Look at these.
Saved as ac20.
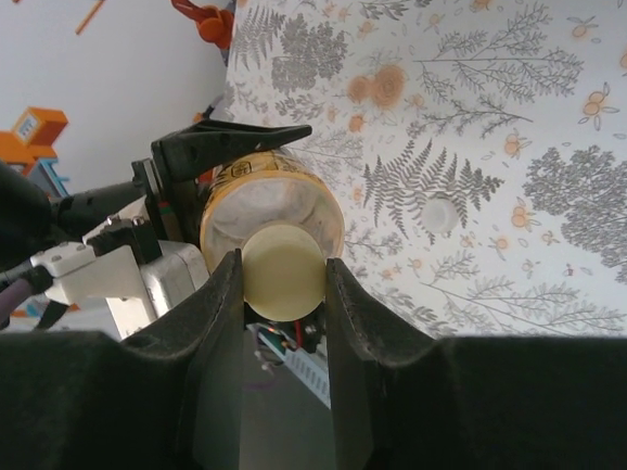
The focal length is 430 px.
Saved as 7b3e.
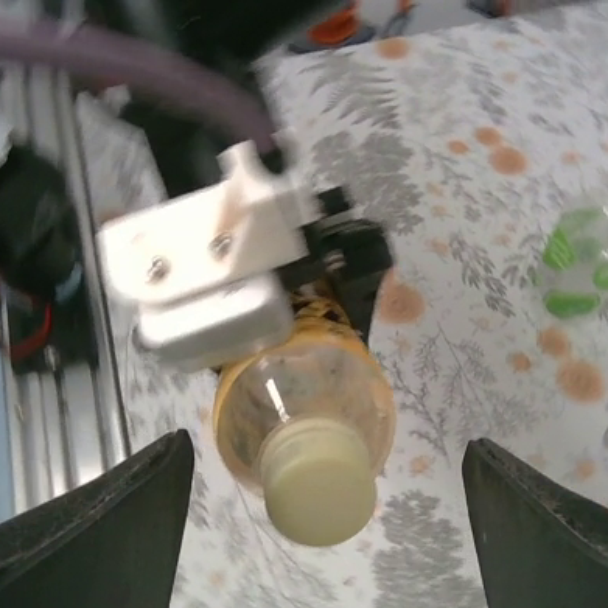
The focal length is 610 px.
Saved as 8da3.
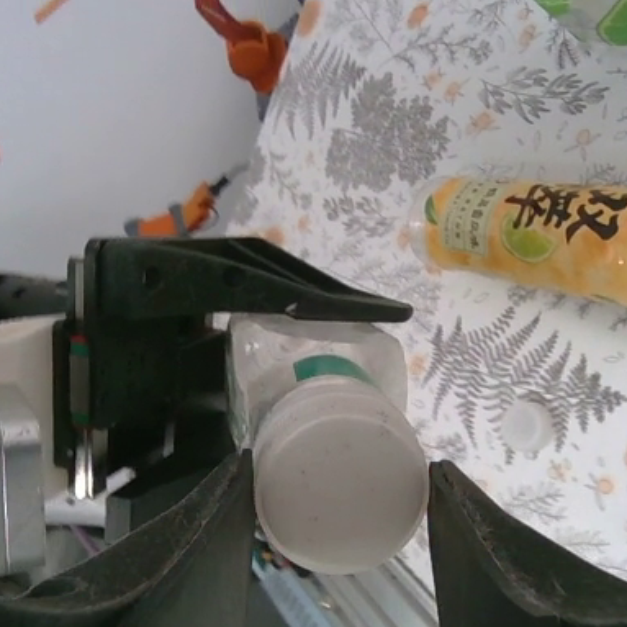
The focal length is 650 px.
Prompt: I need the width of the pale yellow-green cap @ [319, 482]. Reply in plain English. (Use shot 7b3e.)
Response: The width across the pale yellow-green cap @ [319, 482] works out to 29 mm.

